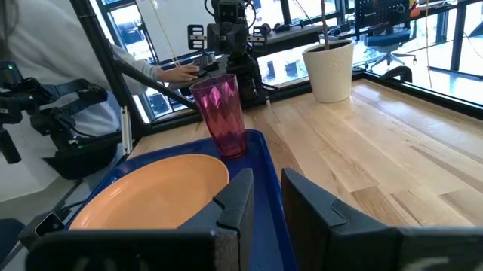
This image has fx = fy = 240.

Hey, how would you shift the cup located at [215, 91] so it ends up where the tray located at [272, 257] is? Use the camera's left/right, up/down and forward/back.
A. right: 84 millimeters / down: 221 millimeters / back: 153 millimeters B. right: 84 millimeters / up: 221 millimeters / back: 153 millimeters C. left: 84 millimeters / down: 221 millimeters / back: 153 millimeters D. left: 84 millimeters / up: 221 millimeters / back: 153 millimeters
A. right: 84 millimeters / down: 221 millimeters / back: 153 millimeters

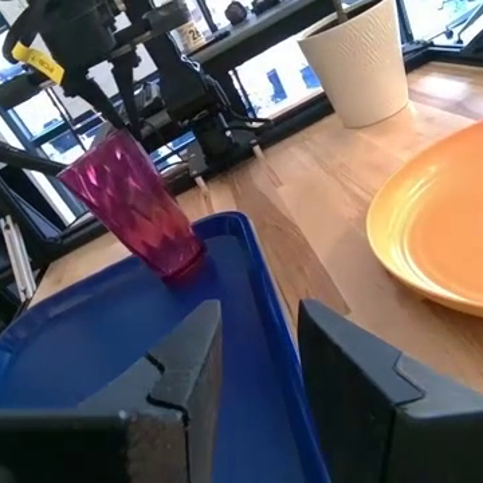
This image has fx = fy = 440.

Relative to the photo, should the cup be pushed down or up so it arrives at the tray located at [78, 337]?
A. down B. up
A. down

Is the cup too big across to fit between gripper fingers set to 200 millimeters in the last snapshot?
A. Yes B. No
B. No

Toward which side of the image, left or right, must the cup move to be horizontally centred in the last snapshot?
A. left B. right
B. right

